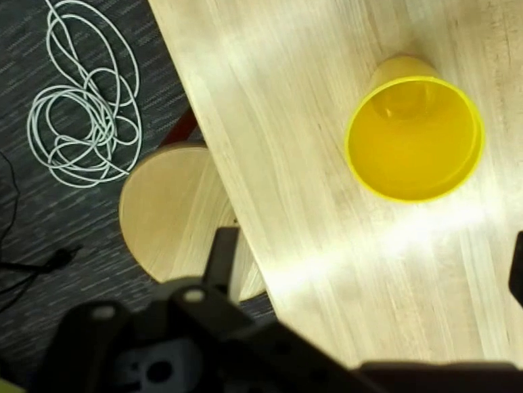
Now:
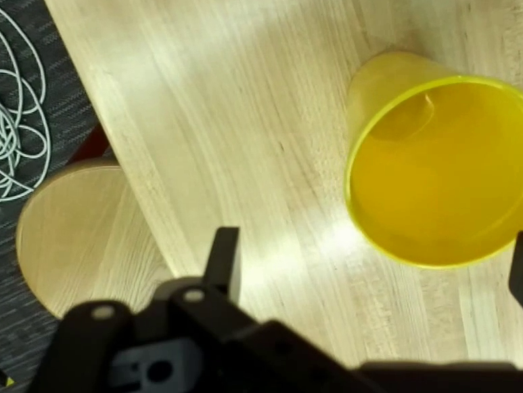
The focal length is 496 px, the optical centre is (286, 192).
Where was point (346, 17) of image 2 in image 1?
[365, 32]
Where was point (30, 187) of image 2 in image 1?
[124, 170]
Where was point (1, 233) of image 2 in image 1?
[98, 210]
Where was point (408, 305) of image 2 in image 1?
[419, 254]
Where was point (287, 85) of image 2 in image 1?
[323, 81]
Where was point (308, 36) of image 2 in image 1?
[338, 46]
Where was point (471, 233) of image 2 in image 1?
[436, 182]
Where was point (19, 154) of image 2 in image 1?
[116, 141]
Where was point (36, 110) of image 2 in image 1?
[130, 102]
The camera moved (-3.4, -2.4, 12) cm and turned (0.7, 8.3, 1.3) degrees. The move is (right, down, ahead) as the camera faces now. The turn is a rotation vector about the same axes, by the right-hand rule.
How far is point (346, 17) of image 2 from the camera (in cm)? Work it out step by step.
In image 1: (365, 32)
Lens distortion: small
Without the rotation = (365, 32) rotated by (-0.7, -8.3, -1.3) degrees = (289, 40)
Shift in x = 289 - 346 = -57 px
Pixels from centre = 289 - 286 = 3 px
Depth = (focal length · move right - pixels from centre · move ahead) / shift = (496 · (-3.4) - 3 · 12) / (-57) = (-1686.4 - 36) / (-57) = -1722.4 / (-57) = 30.2 cm
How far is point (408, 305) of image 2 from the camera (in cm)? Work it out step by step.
In image 1: (419, 254)
Lens distortion: small
Without the rotation = (419, 254) rotated by (-0.7, -8.3, -1.3) degrees = (346, 256)
Shift in x = 346 - 408 = -62 px
Pixels from centre = 346 - 286 = 60 px
Depth = (focal length · move right - pixels from centre · move ahead) / shift = (496 · (-3.4) - 60 · 12) / (-62) = (-1686.4 - 720) / (-62) = -2406.4 / (-62) = 38.8 cm
